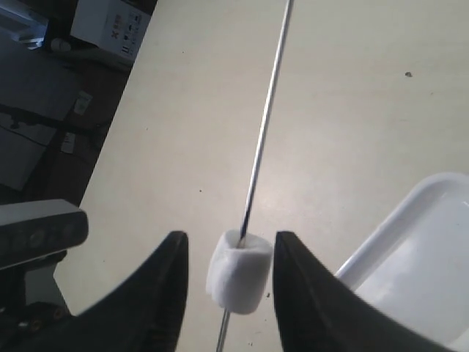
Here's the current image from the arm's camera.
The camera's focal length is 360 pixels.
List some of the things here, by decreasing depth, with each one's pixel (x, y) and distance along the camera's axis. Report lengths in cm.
1. white cardboard box: [117, 28], 150.0 cm
2. white plastic tray: [413, 268], 28.5 cm

